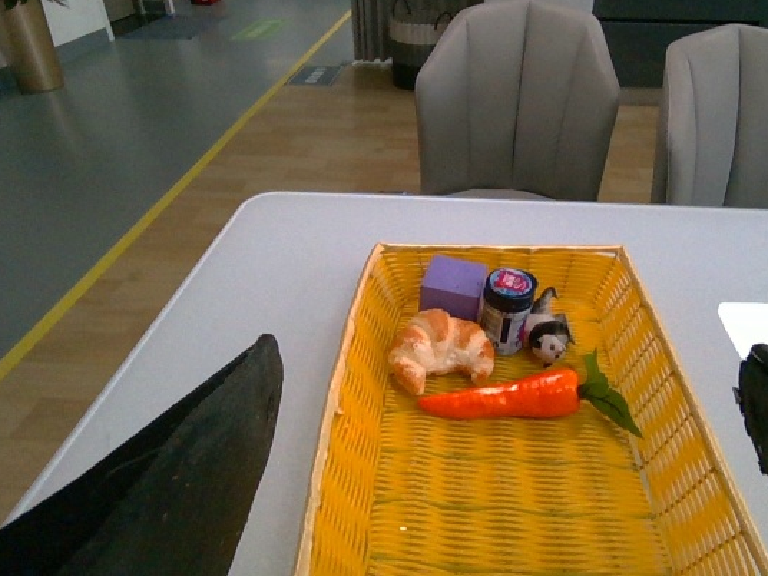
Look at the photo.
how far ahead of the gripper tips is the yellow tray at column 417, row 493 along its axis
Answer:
Roughly 20.6 centimeters
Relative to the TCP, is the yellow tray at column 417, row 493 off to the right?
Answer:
Nope
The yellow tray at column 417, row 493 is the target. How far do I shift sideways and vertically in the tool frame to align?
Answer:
3.6 centimeters to the left, 31.9 centimeters down
